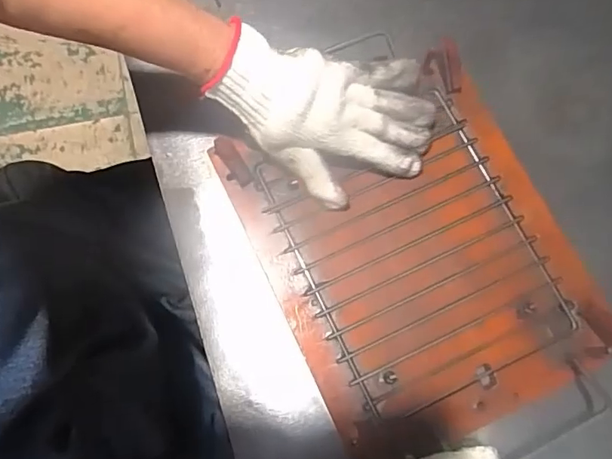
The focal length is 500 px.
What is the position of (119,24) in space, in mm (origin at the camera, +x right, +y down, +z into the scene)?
(-123, -135, 330)

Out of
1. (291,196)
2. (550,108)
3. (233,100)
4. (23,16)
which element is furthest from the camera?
(550,108)

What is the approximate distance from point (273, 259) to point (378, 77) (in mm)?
180

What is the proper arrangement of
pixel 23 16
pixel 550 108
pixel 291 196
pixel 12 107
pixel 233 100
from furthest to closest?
pixel 12 107, pixel 550 108, pixel 291 196, pixel 233 100, pixel 23 16

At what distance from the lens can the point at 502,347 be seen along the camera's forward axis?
41.2 centimetres

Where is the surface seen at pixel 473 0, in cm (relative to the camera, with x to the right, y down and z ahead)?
(16.5, -22.5, 50.5)

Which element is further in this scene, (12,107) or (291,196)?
(12,107)

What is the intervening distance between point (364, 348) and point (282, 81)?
22.3cm

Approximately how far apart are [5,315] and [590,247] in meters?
0.45

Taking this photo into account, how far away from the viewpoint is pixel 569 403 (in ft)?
1.32

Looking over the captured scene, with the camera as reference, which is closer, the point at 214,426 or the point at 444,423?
the point at 444,423

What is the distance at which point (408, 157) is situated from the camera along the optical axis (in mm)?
432

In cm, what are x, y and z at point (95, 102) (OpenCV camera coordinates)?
(-51.9, -31.1, 122.7)

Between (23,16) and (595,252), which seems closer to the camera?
(23,16)

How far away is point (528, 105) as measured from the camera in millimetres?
488

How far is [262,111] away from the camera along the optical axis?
0.39 metres

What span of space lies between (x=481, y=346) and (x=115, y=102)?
1.10m

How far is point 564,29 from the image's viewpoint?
0.50 metres

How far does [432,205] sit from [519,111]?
138 mm

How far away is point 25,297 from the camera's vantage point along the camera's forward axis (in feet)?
0.89

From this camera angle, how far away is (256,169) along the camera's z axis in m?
0.45

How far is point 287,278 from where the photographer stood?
0.42 meters

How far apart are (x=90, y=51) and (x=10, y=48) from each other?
0.636 feet
